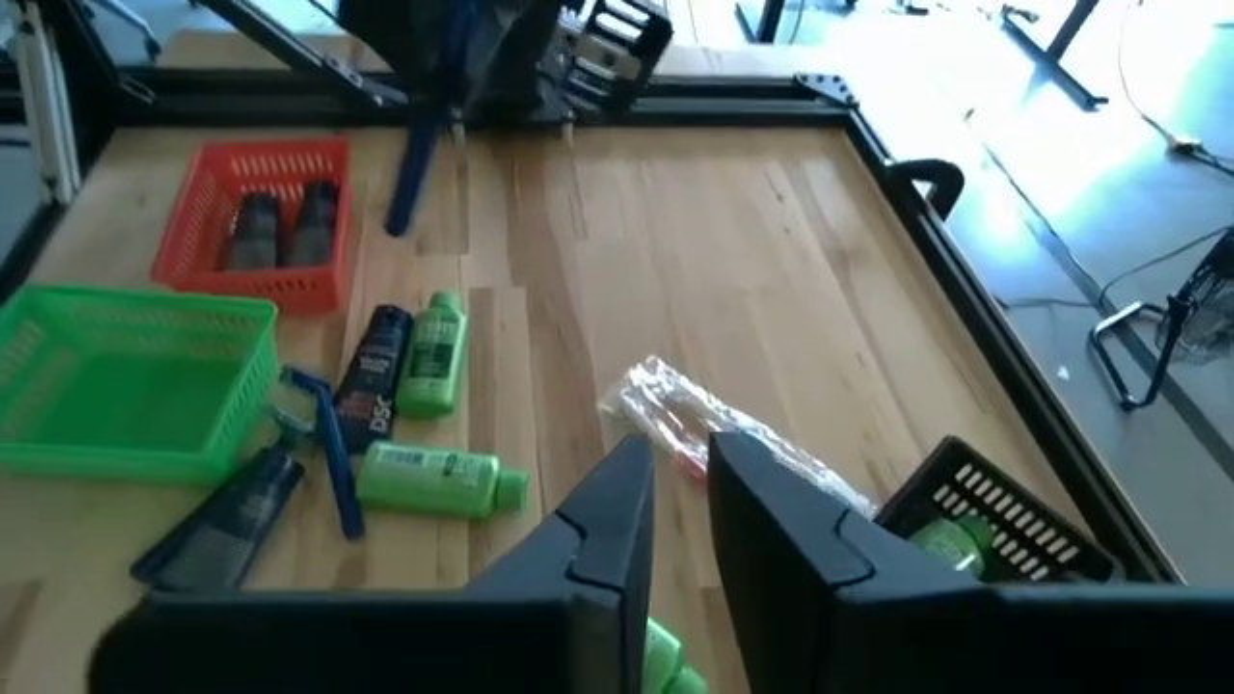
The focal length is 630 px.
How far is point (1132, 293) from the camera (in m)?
1.88
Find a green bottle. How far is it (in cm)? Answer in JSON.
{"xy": [430, 480], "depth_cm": 36.3}
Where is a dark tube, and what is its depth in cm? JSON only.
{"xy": [371, 382], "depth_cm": 40.6}
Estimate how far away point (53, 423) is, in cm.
38.1
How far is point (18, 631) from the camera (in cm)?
31.3
